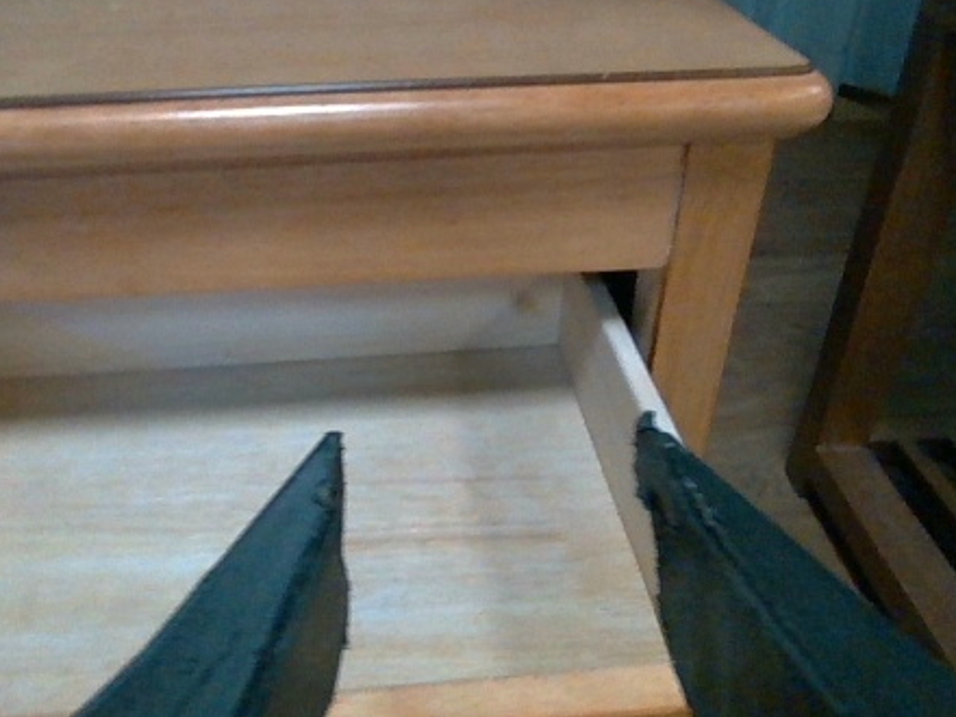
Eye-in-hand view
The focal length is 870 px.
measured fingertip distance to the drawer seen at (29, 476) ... 39.0 cm
